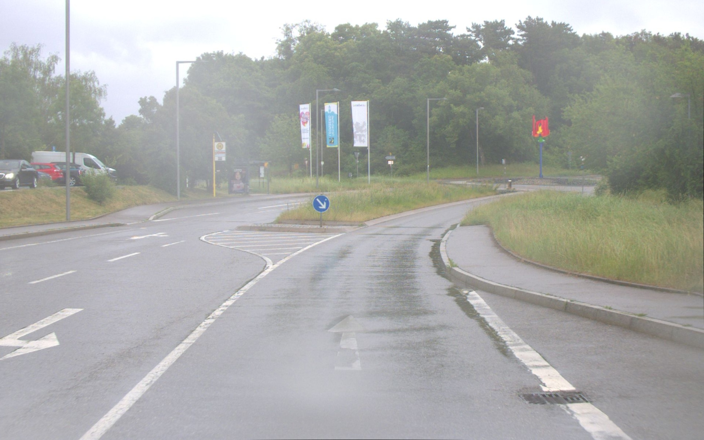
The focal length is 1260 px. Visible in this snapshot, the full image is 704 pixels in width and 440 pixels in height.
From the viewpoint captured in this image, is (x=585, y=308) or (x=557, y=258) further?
(x=557, y=258)

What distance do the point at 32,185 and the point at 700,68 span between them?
26.8 metres

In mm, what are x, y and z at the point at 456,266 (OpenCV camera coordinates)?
(2035, 958, 23860)

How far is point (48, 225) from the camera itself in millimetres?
38417

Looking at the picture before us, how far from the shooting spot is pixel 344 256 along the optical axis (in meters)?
43.2

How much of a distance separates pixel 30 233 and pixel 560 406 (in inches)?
1079

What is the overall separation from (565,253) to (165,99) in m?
57.1

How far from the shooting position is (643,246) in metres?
21.5

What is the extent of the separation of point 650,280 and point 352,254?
25653mm

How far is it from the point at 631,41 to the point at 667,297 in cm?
3865

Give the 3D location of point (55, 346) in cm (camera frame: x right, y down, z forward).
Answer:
(-287, 127, 1225)

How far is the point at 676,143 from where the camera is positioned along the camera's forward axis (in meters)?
49.8

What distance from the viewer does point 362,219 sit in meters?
50.3

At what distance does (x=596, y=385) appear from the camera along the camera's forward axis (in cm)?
1022

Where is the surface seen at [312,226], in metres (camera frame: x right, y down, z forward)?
(-1.24, 0.37, 42.56)

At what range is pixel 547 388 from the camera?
1026 cm

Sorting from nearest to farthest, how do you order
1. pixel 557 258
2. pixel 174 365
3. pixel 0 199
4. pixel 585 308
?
pixel 174 365
pixel 585 308
pixel 557 258
pixel 0 199

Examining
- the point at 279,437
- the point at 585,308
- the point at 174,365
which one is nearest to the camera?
the point at 279,437

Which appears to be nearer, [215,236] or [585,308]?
[585,308]

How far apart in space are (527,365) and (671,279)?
604 cm

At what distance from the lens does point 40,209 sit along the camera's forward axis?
4550 cm

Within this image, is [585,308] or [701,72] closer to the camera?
[585,308]

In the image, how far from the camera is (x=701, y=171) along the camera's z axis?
4973cm
